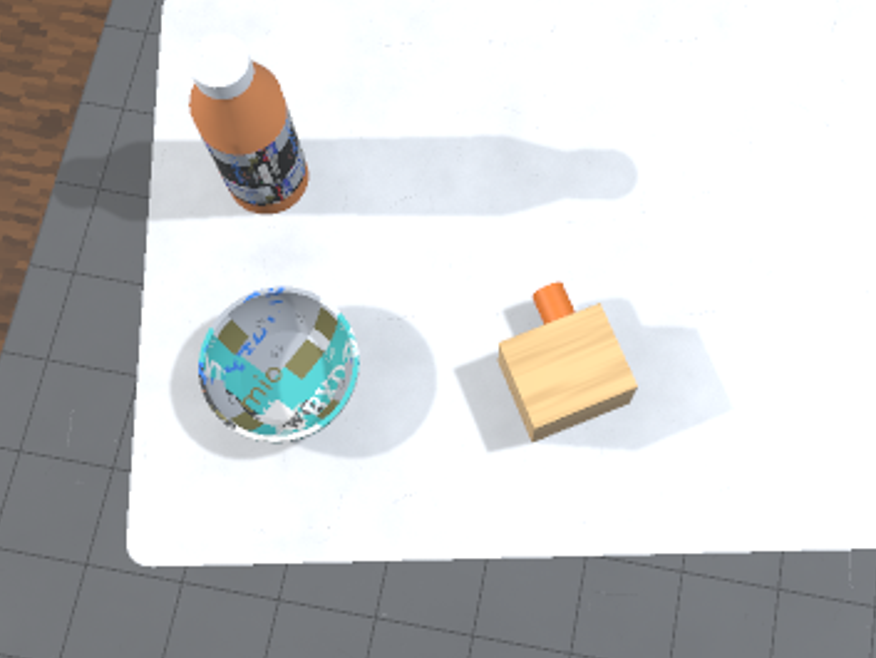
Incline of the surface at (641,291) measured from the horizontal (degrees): 0
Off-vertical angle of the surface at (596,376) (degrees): 90
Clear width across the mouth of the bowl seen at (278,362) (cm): 8.2
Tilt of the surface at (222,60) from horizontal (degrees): 0
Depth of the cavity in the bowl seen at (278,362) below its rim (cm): 2.9
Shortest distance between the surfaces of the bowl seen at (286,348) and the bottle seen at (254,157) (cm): 5.7
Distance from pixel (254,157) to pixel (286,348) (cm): 11.6
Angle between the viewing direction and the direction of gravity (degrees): 16
